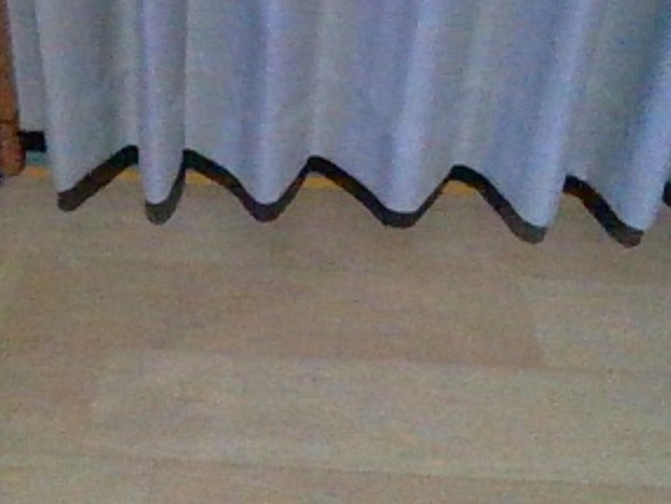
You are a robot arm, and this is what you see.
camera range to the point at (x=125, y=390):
32 inches
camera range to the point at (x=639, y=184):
40 inches
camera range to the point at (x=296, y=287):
37 inches
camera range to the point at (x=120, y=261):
37 inches
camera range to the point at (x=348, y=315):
36 inches
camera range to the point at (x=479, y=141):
41 inches
